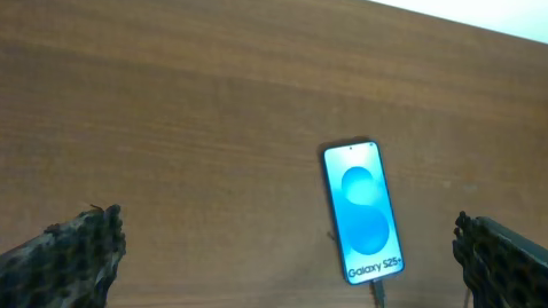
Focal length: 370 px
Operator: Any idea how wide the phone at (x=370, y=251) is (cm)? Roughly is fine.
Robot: 7 centimetres
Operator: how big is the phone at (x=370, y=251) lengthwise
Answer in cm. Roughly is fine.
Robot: 16 centimetres
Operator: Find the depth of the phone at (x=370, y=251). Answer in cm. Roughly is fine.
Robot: 44 centimetres
